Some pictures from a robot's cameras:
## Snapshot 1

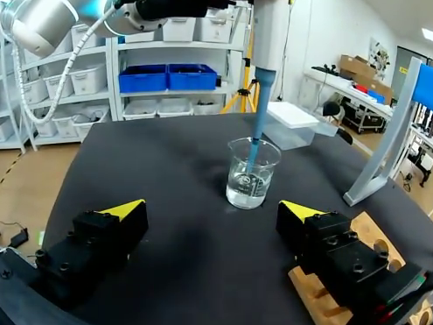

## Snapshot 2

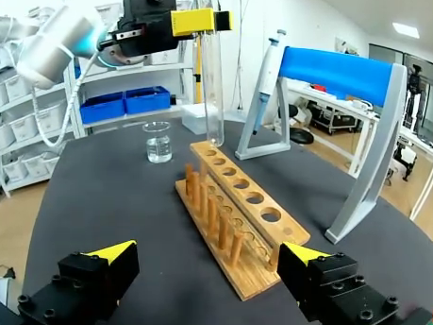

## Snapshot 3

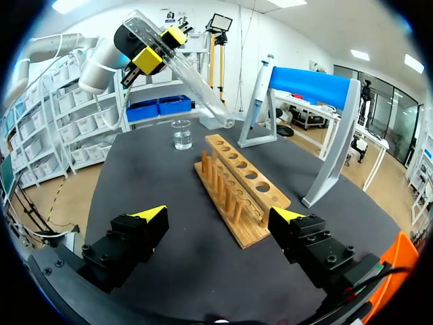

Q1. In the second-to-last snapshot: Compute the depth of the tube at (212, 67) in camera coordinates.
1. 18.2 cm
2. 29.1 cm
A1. 1. 18.2 cm

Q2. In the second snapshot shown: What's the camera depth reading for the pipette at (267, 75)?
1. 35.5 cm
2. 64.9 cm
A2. 1. 35.5 cm

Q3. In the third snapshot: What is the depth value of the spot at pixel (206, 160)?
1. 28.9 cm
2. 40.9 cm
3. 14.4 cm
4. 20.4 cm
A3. 1. 28.9 cm

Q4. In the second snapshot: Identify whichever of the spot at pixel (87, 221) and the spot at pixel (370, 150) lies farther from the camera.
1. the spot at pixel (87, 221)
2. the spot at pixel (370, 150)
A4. 1. the spot at pixel (87, 221)

